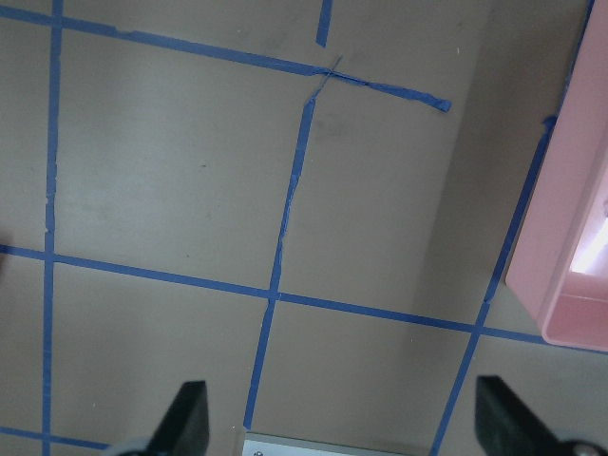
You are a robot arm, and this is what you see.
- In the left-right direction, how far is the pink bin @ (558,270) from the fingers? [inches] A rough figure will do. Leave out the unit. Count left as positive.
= -8
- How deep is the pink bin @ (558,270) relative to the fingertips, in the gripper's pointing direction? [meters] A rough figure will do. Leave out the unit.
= 0.22
